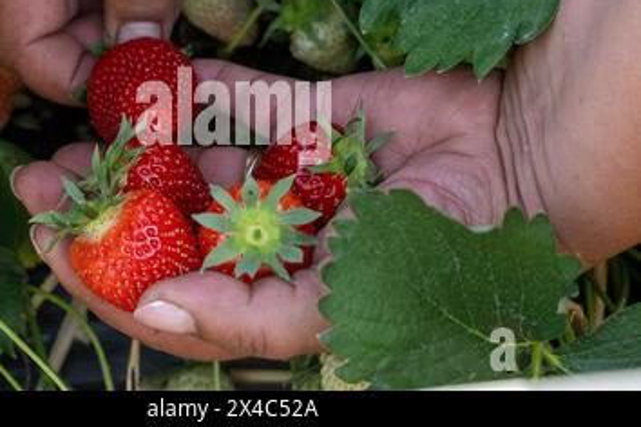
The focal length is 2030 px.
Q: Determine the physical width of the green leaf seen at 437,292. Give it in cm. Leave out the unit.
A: 7.4
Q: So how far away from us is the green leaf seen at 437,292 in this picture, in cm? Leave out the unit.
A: 59.2
